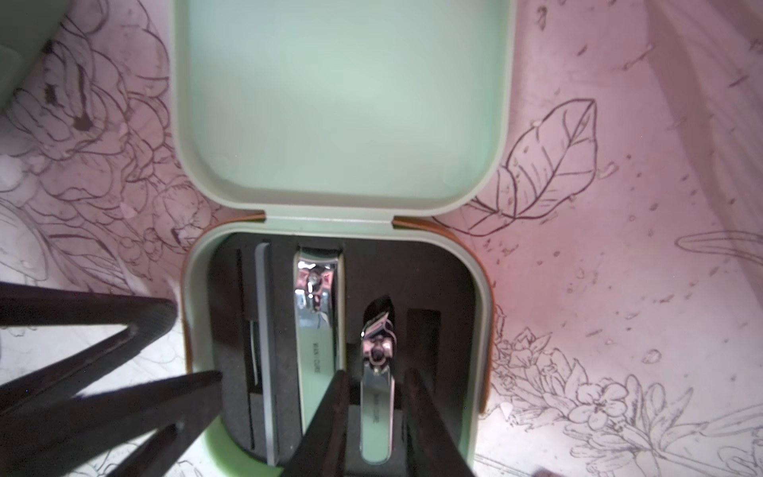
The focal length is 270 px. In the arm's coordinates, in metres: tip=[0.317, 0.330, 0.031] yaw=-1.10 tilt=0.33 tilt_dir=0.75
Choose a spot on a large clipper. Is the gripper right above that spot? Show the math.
Large clipper: pixel (318, 330)
Spot straight below the gripper: (378, 375)
Error right in the image ≈ -0.023 m
Error up in the image ≈ 0.017 m
Image right, in the arm's axes = (cos(yaw), sin(yaw)) = (cos(-1.10), sin(-1.10)) = (0.454, -0.891)
Image up, in the arm's axes = (-sin(yaw), cos(yaw)) = (0.891, 0.454)
Move = error right × image right + error up × image up = -0.023 × (0.454, -0.891) + 0.017 × (0.891, 0.454) = (0.005, 0.028) m
New position = tip + move = (0.317, 0.330) + (0.005, 0.028) = (0.322, 0.358) m
Length of the move = √(0.005² + 0.028²) = 0.028 m
Lined up (within 0.02 m)? 0.028 ≥ 0.02, so no
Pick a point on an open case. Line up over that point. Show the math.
Open case: pixel (481, 330)
Spot straight below the gripper: (378, 375)
Error right in the image ≈ 0.036 m
Error up in the image ≈ 0.020 m
Image right, in the arm's axes = (cos(yaw), sin(yaw)) = (cos(-1.10), sin(-1.10)) = (0.454, -0.891)
Image up, in the arm's axes = (-sin(yaw), cos(yaw)) = (0.891, 0.454)
Move = error right × image right + error up × image up = 0.036 × (0.454, -0.891) + 0.020 × (0.891, 0.454) = (0.034, -0.023) m
New position = tip + move = (0.317, 0.330) + (0.034, -0.023) = (0.351, 0.307) m
Length of the move = √(0.034² + (-0.023)²) = 0.041 m
Already lined up (within 0.02 m)? 0.041 ≥ 0.02, so no
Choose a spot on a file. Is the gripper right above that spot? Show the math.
File: pixel (264, 330)
Spot straight below the gripper: (378, 375)
Error right in the image ≈ -0.044 m
Error up in the image ≈ 0.016 m
Image right, in the arm's axes = (cos(yaw), sin(yaw)) = (cos(-1.10), sin(-1.10)) = (0.454, -0.891)
Image up, in the arm's axes = (-sin(yaw), cos(yaw)) = (0.891, 0.454)
Move = error right × image right + error up × image up = -0.044 × (0.454, -0.891) + 0.016 × (0.891, 0.454) = (-0.006, 0.046) m
New position = tip + move = (0.317, 0.330) + (-0.006, 0.046) = (0.311, 0.376) m
Length of the move = √((-0.006)² + 0.046²) = 0.046 m
Lined up (within 0.02 m)? 0.046 ≥ 0.02, so no
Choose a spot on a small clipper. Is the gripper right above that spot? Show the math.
Small clipper: pixel (376, 409)
Spot straight below the gripper: (378, 375)
Error right in the image ≈ -0.001 m
Error up in the image ≈ -0.014 m
Image right, in the arm's axes = (cos(yaw), sin(yaw)) = (cos(-1.10), sin(-1.10)) = (0.454, -0.891)
Image up, in the arm's axes = (-sin(yaw), cos(yaw)) = (0.891, 0.454)
Move = error right × image right + error up × image up = -0.001 × (0.454, -0.891) + (-0.014) × (0.891, 0.454) = (-0.013, -0.005) m
New position = tip + move = (0.317, 0.330) + (-0.013, -0.005) = (0.304, 0.325) m
Length of the move = √((-0.013)² + (-0.005)²) = 0.014 m
Lined up (within 0.02 m)? 0.014 < 0.02, so yes
